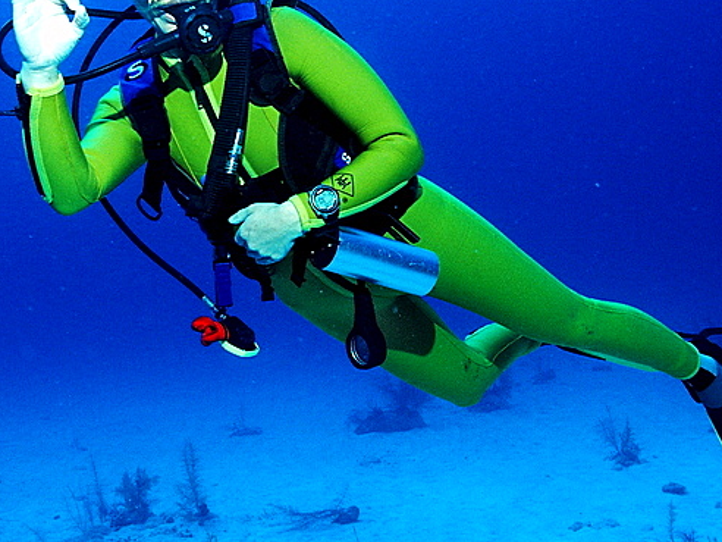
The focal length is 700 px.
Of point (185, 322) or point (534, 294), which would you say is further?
point (185, 322)

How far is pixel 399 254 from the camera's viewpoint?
2.64m

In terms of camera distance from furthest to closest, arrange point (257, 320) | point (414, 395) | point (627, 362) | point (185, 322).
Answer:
point (185, 322) > point (257, 320) > point (414, 395) > point (627, 362)

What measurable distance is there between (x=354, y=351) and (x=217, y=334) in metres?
0.56

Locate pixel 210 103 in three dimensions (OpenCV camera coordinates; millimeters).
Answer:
(-586, -652, 2611)

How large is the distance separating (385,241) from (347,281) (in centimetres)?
54

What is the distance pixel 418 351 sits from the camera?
147 inches

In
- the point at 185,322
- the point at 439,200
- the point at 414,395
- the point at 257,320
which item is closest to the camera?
the point at 439,200

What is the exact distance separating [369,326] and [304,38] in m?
1.13

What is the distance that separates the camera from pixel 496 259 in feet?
10.7

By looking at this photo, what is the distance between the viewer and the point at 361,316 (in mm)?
2748

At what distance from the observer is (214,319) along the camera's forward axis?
2664 millimetres

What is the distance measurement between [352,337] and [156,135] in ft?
3.64

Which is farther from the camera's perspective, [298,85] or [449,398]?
[449,398]

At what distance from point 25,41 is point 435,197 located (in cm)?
179

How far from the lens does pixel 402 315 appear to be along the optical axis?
3644 millimetres

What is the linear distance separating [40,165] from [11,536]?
918cm

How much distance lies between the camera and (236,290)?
51.9 metres

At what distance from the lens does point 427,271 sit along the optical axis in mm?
2744

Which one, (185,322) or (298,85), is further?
(185,322)

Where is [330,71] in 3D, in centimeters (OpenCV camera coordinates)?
(-11, -75, 256)

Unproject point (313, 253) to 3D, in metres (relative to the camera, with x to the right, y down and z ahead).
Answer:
(-0.17, -0.07, 2.48)

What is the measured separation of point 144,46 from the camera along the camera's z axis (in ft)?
7.52
